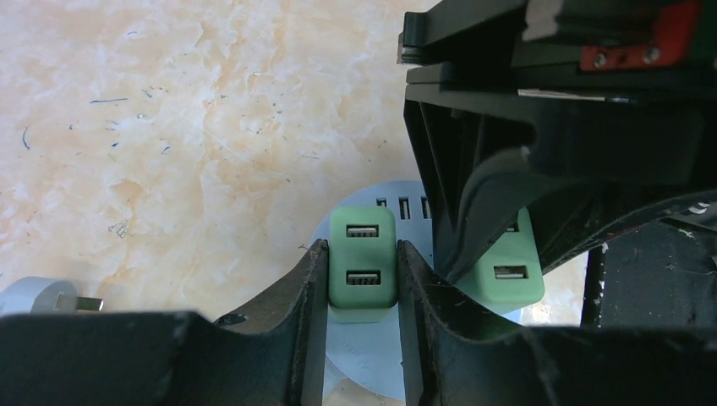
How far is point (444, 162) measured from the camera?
0.124 meters

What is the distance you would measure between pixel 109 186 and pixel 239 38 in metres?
0.144

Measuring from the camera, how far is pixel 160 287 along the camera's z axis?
201 mm

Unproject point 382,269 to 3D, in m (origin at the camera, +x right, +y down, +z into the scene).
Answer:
(0.007, 0.024, 0.132)

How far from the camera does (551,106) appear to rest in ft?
0.162

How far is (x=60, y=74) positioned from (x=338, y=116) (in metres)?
0.205

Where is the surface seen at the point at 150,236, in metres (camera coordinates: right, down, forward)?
(-0.125, 0.020, 0.213)

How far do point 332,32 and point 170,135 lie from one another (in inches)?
5.69

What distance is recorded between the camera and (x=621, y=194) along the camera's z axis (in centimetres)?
10.1

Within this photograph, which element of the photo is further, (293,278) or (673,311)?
(673,311)

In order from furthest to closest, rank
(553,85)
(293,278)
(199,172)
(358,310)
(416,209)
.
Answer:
(199,172)
(416,209)
(358,310)
(293,278)
(553,85)

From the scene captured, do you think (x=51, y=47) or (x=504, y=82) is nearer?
(x=504, y=82)

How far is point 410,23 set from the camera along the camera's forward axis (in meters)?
0.117

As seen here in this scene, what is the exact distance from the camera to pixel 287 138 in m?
0.244

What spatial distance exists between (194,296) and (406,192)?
129 millimetres

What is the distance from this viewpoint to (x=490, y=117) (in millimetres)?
83

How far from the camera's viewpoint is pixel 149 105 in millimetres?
252

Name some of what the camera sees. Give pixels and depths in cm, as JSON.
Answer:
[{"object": "marbled counter", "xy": [169, 127], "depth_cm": 24.5}]
